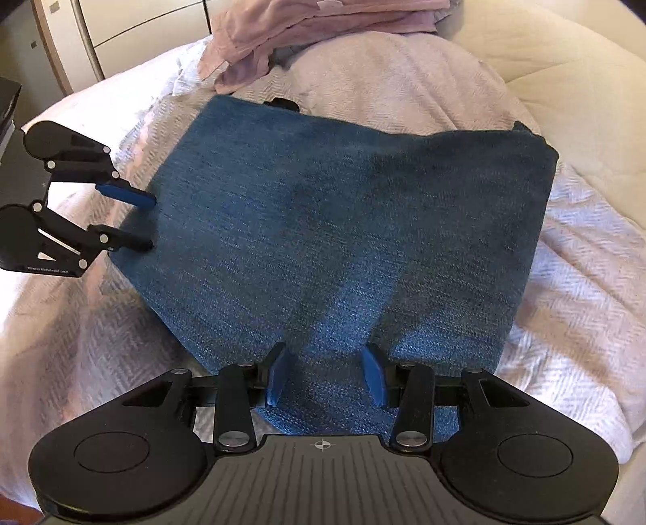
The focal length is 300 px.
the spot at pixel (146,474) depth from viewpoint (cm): 4.2
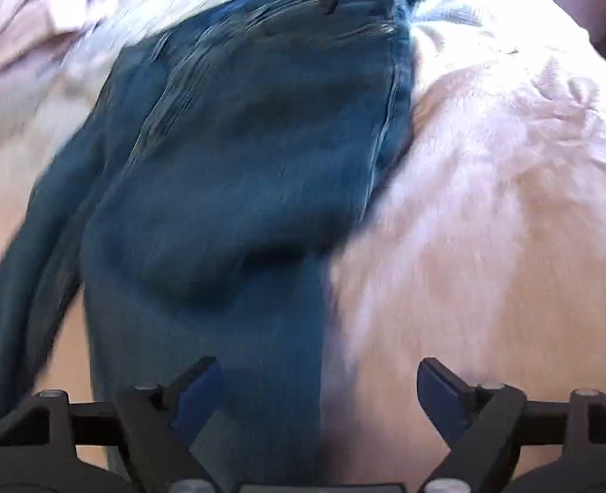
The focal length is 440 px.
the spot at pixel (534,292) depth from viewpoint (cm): 16.8
